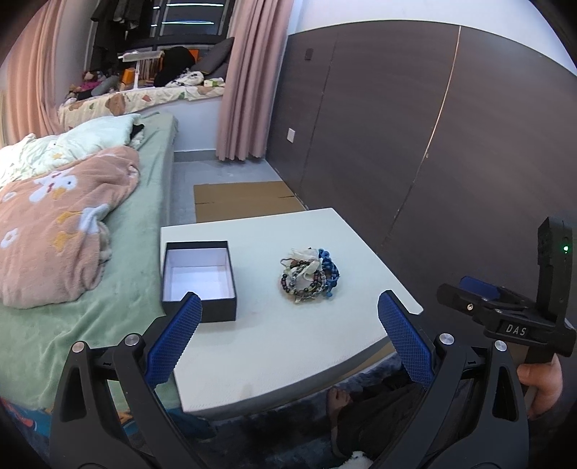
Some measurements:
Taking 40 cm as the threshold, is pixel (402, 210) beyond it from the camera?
Yes
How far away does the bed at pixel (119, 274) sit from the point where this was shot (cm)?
About 31.1 cm
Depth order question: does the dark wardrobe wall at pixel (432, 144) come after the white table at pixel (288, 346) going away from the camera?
Yes
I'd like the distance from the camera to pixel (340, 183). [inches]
About 43.8 in
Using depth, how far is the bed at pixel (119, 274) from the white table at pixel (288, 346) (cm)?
About 32.1 cm
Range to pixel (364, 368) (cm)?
About 66.9 cm
